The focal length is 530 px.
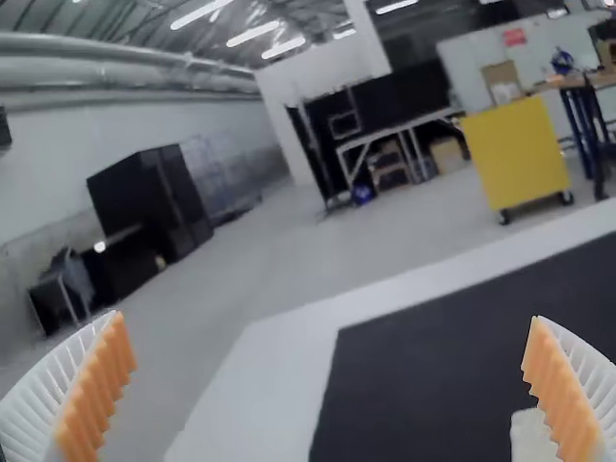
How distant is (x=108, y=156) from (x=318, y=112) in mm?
2600

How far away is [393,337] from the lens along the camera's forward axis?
2.671ft

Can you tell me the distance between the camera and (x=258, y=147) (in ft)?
26.925

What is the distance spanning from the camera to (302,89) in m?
6.749

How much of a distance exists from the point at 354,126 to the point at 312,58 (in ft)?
4.114

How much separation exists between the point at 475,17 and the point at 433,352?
554.4 cm

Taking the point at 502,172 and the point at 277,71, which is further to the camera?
the point at 277,71

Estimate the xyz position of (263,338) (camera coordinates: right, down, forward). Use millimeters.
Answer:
(-137, 194, 1039)

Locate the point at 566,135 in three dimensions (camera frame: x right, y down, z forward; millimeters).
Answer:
(2563, -1152, 5193)

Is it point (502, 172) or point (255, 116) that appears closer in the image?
point (502, 172)

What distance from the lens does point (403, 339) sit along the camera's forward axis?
0.793 metres

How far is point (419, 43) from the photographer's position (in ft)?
18.782

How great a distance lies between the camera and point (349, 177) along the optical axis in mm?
6305

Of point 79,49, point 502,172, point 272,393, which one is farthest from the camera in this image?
point 79,49

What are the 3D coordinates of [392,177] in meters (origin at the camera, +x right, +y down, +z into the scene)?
(0.715, -0.748, 6.263)

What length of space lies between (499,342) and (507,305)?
0.376 feet

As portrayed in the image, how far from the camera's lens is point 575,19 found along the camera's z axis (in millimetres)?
4562

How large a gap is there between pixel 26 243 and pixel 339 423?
4688mm

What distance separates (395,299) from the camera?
991 mm

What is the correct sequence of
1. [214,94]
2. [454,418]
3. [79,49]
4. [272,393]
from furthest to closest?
[214,94]
[79,49]
[272,393]
[454,418]

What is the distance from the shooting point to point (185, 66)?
7.278m

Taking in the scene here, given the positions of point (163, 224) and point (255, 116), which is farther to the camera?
point (255, 116)

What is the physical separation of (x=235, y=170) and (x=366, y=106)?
2.571m
